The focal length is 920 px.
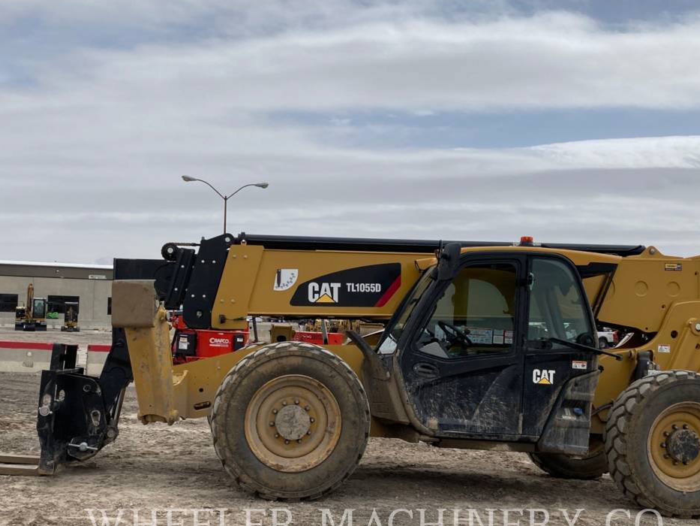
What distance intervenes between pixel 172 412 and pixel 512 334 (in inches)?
120

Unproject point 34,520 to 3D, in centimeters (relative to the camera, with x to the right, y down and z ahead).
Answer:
(-224, 183, 648)

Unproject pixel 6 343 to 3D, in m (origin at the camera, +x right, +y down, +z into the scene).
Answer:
(-7.41, 1.73, 19.86)

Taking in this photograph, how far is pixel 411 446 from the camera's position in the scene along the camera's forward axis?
37.4ft

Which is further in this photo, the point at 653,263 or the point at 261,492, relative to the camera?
the point at 653,263

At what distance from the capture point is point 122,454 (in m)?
9.91

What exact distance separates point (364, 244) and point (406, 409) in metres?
1.67

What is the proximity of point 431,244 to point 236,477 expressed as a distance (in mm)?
2782

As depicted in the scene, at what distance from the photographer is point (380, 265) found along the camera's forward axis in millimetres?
8471

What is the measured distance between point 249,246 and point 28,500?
2870 mm

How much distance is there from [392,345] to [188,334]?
11.6 ft

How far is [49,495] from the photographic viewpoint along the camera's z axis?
24.3ft

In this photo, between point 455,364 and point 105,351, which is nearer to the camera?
point 455,364

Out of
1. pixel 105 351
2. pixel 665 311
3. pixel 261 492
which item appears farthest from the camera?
pixel 105 351

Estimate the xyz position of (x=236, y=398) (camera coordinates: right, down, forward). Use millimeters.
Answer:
(-908, 1087, 7342)

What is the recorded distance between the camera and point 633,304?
346 inches

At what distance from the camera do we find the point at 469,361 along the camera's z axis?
7.80 m

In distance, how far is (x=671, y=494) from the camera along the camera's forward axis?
7514 mm

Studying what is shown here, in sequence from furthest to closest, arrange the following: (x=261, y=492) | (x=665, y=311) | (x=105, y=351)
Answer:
(x=105, y=351), (x=665, y=311), (x=261, y=492)

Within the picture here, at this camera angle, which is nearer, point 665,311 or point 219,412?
point 219,412

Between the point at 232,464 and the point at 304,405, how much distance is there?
2.44 ft

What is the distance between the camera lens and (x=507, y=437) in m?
7.73

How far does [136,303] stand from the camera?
315 inches
